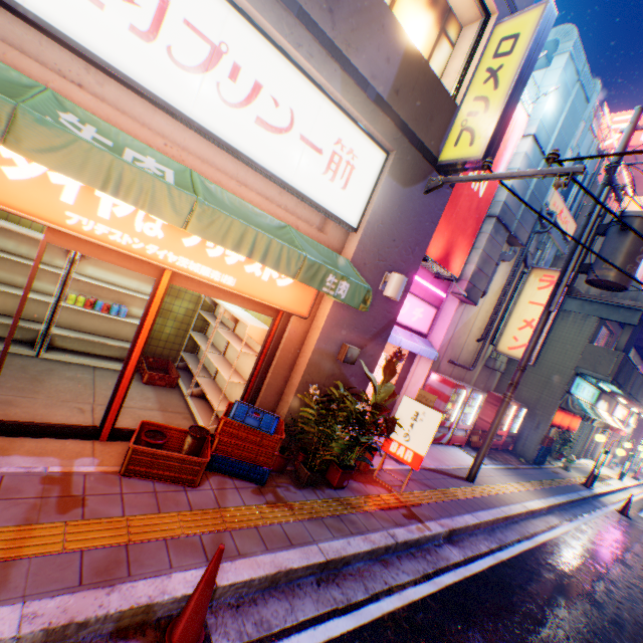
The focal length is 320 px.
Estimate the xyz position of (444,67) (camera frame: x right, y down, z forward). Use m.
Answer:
(2.26, -4.66, 5.90)

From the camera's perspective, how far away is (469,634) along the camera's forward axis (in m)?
3.83

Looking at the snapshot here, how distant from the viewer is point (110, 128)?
122 inches

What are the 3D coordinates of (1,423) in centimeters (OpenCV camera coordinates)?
(-359, 115, 361)

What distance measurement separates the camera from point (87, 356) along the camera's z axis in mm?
6168

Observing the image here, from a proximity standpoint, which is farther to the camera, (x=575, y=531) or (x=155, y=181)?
(x=575, y=531)

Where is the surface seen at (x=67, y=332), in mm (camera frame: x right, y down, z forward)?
(-4602, 191, 5832)

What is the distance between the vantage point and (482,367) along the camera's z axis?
12.5 metres

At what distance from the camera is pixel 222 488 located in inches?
166

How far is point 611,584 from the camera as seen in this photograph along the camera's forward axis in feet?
21.2

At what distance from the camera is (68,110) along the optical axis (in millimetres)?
2877

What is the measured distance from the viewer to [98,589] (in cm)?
253

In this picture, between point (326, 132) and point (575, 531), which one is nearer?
point (326, 132)

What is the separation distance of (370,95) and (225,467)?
18.4 ft

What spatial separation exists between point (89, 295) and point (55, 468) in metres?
3.65

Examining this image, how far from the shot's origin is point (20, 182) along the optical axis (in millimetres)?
3021

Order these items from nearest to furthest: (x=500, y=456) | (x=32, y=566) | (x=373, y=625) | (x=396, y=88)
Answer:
1. (x=32, y=566)
2. (x=373, y=625)
3. (x=396, y=88)
4. (x=500, y=456)

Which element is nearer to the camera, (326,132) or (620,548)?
(326,132)

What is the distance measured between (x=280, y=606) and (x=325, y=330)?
11.2ft

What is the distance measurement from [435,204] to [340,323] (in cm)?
284

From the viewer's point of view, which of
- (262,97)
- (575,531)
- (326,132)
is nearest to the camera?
(262,97)

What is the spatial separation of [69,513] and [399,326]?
335 inches

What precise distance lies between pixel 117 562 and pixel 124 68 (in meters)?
4.55
